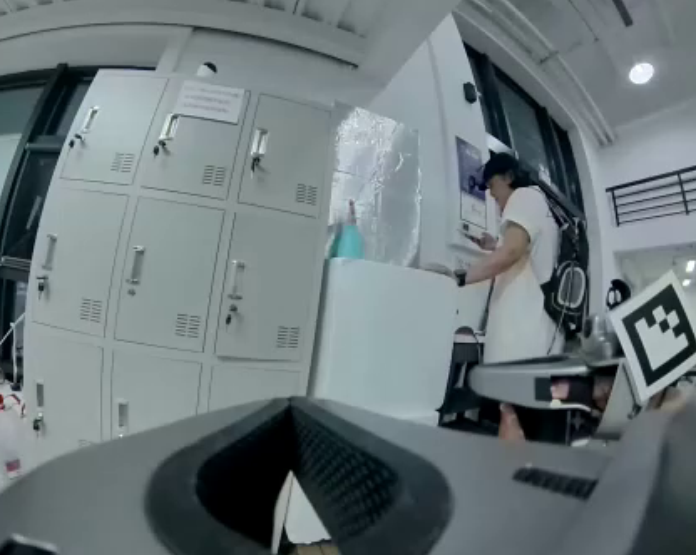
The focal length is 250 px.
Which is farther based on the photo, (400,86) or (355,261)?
(400,86)

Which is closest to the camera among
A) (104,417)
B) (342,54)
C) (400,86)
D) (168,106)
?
(104,417)

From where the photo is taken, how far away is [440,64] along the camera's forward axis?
1.979 meters

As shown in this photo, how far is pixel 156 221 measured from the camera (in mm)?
570

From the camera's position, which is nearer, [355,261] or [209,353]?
[209,353]

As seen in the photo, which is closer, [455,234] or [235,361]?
[235,361]

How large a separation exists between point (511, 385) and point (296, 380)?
65.5cm

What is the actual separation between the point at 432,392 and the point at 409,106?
185.9cm

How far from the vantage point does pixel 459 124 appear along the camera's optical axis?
1936 millimetres

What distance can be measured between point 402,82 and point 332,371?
6.831 ft

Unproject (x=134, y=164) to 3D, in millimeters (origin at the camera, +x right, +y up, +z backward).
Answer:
(-610, 346, -539)

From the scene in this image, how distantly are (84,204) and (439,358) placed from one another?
1286 millimetres

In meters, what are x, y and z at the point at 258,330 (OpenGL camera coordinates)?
(-0.254, -0.155, -0.688)

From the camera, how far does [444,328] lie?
940mm

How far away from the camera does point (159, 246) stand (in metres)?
0.573

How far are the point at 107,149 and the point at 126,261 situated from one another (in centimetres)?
37.2

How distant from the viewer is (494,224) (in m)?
1.979

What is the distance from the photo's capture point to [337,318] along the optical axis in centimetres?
74.8

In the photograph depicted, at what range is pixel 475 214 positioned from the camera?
6.139 ft

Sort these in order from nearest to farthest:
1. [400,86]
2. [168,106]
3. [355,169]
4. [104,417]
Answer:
[104,417] < [168,106] < [355,169] < [400,86]

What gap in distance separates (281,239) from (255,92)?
54.3 centimetres

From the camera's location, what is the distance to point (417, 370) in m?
0.878

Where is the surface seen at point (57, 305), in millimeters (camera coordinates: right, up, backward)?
(-797, -81, -417)
